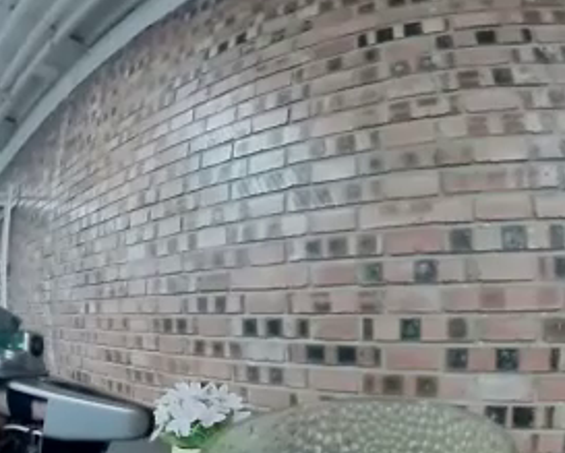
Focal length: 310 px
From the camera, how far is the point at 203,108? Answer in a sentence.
From where the picture was taken, the point at 203,108 is about 104.2 centimeters away.
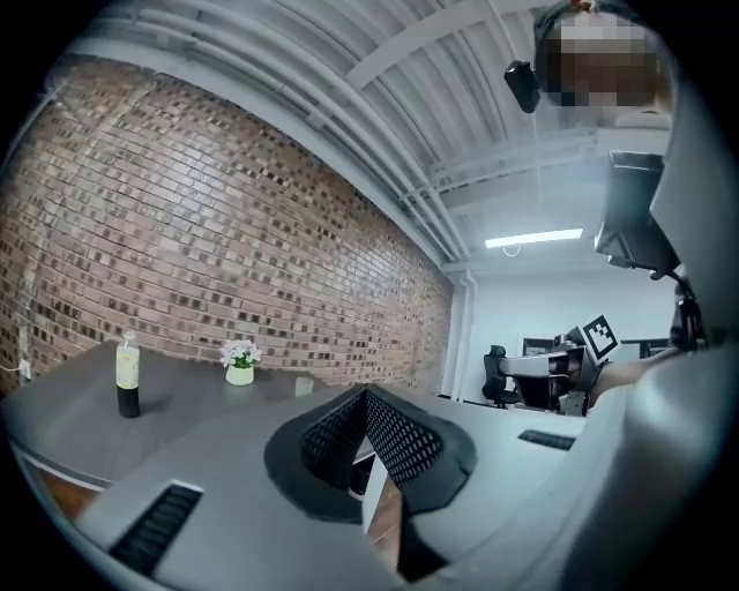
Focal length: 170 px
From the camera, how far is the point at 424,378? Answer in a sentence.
From where the picture was taken, the point at 424,378 is about 250.6 centimeters away.
